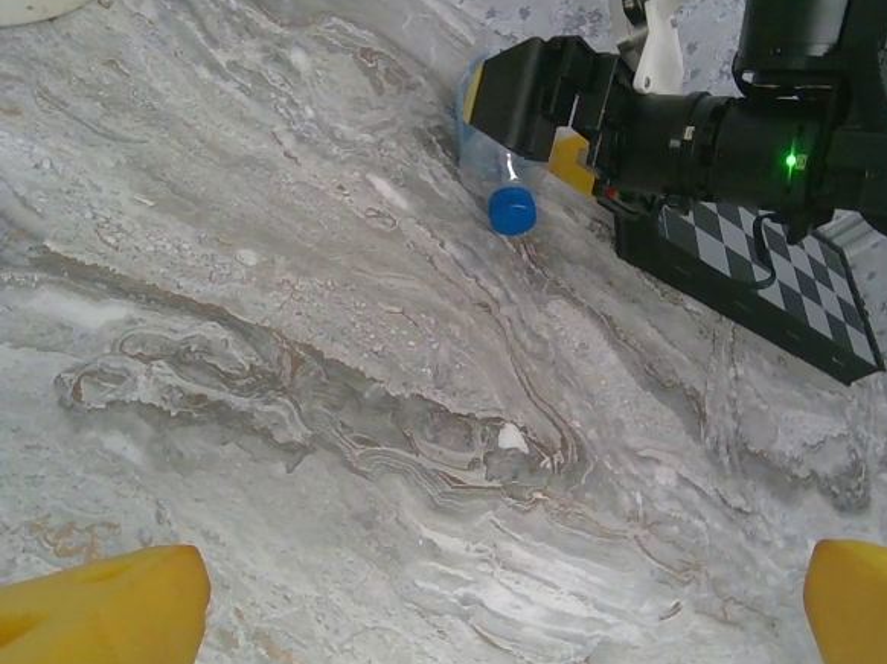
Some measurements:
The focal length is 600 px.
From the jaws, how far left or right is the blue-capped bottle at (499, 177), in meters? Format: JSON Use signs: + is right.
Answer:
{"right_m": -0.003}
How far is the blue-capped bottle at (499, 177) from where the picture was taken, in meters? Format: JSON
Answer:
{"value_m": 0.440}
